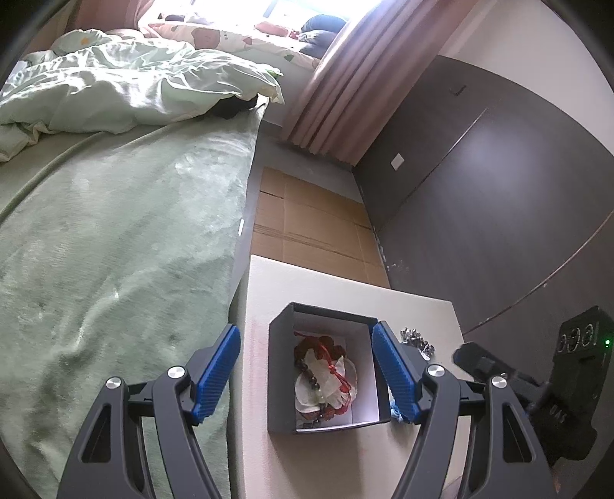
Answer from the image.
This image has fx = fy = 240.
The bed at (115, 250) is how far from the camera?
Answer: The depth is 20.3cm.
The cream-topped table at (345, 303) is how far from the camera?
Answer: The depth is 32.2cm.
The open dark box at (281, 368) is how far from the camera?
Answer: The depth is 18.7cm.
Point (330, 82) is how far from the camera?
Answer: The depth is 109.7cm.
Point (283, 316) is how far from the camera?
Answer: The depth is 21.5cm.
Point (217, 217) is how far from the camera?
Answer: The depth is 31.0cm.
